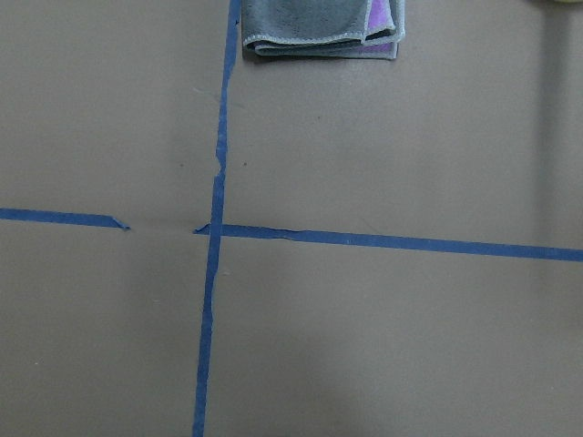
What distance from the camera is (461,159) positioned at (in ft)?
1.158

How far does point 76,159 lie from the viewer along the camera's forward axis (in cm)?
36.3

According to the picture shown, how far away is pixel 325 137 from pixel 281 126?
0.128ft

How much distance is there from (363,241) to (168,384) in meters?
0.204

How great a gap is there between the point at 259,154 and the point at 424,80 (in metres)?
0.153

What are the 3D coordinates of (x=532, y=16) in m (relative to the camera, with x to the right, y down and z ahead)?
(0.203, -0.170, 0.355)

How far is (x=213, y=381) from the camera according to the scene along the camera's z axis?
35.5cm

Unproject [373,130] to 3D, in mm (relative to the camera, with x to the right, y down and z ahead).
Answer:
(69, -73, 356)

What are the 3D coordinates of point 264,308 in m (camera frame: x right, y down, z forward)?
(-0.024, 0.077, 0.355)

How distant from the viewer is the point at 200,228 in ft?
1.176

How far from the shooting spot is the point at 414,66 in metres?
0.357

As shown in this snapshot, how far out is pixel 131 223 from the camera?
361 millimetres

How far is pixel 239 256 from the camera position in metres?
0.357

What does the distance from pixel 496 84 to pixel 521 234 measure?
0.128 metres

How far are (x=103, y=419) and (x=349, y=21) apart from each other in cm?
38.9

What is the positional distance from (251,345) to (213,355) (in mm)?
34

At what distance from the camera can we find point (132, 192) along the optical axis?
36.1 cm

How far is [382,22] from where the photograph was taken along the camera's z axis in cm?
34.1
